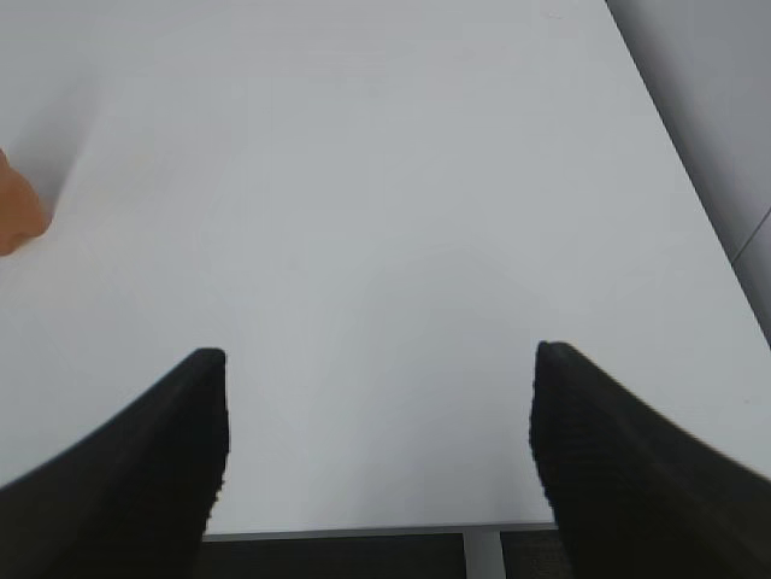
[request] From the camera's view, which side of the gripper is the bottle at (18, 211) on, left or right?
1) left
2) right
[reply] 1
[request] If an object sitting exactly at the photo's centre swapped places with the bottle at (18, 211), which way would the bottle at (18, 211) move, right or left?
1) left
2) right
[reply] 2
